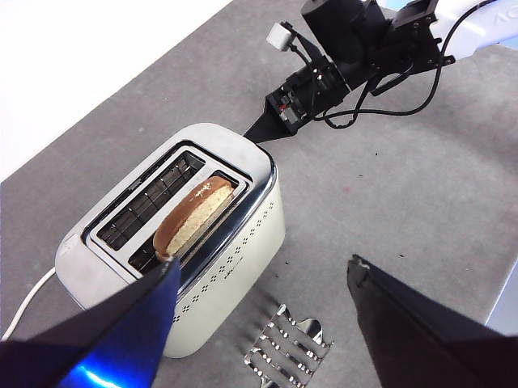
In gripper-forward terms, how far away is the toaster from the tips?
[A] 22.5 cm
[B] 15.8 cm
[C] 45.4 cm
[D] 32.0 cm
[A] 22.5 cm
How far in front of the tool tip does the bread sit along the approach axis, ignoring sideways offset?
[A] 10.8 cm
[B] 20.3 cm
[B] 20.3 cm
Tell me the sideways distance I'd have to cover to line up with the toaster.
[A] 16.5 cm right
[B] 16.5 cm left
[B] 16.5 cm left
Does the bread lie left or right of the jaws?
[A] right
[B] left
[B] left
